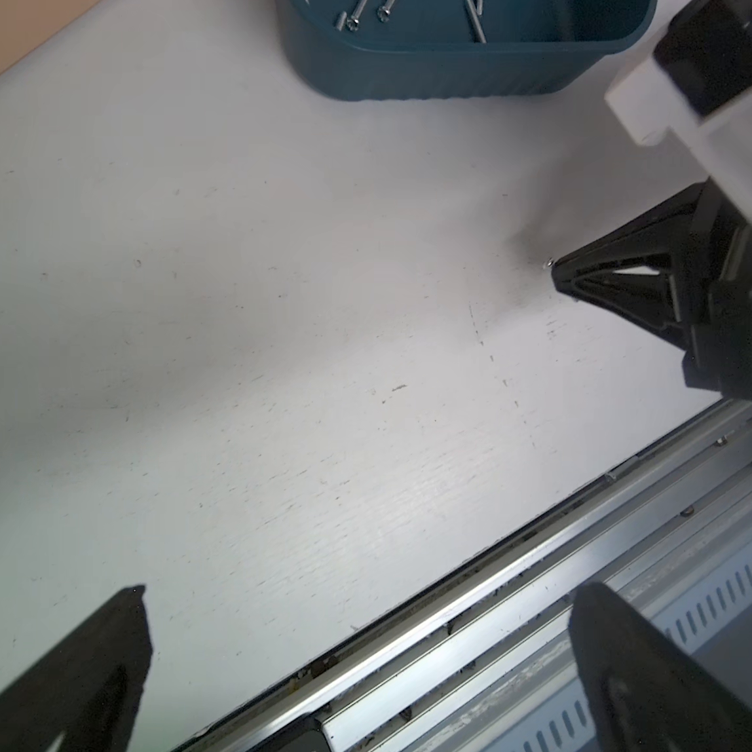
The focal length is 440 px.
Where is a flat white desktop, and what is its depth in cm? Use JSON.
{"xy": [221, 308], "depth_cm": 26.3}
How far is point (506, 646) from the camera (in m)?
0.297
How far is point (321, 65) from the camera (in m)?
0.256
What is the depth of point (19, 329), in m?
0.236
